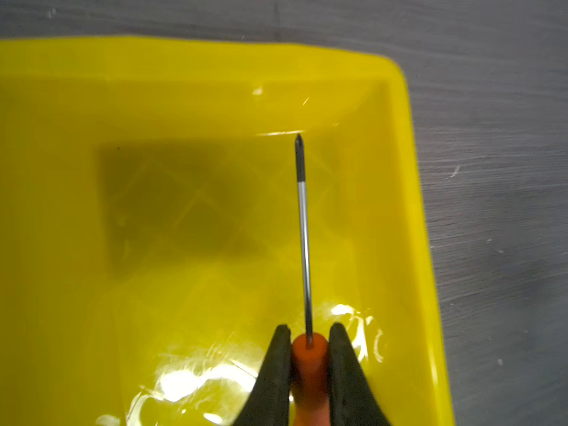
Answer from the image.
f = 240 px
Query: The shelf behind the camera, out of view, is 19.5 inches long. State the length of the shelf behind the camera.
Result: 19.5 inches
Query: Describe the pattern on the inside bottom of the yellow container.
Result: It has faint crisscrossing diagonal lines that form a diamond grid.
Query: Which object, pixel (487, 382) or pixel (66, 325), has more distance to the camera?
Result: pixel (487, 382)
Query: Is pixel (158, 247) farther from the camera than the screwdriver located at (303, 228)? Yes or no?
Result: yes
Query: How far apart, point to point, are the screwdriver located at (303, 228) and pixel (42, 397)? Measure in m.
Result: 0.109 metres
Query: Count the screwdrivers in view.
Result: one
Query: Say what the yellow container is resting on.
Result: a grey wood-grain surface
